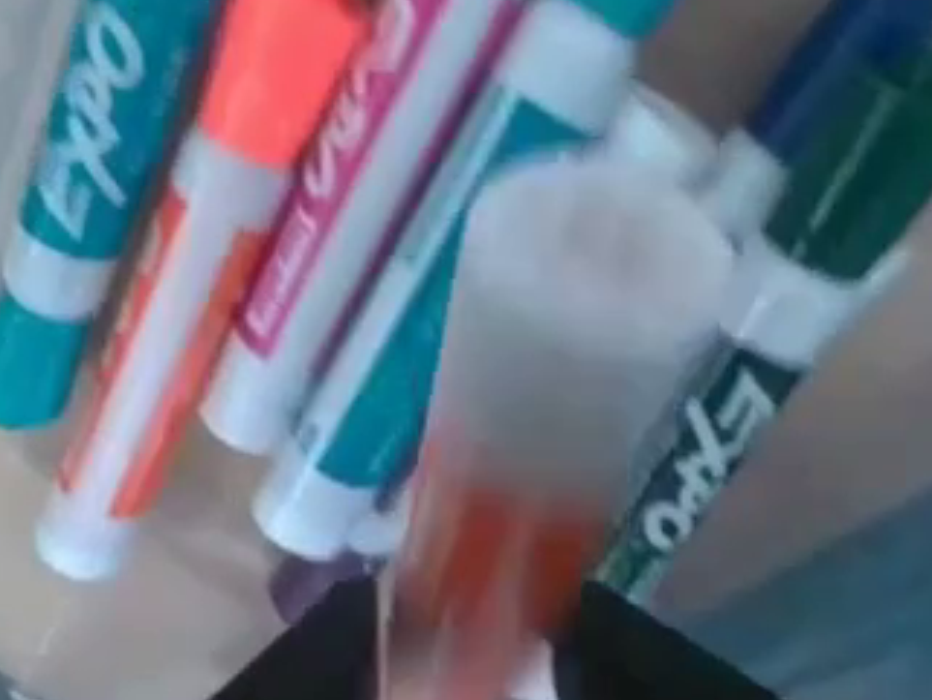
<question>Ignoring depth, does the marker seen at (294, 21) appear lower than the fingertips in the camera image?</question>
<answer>no</answer>
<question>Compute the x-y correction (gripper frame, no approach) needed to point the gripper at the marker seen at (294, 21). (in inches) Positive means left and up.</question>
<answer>[0.9, 2.5]</answer>
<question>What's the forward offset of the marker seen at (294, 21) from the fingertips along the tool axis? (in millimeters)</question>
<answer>38</answer>
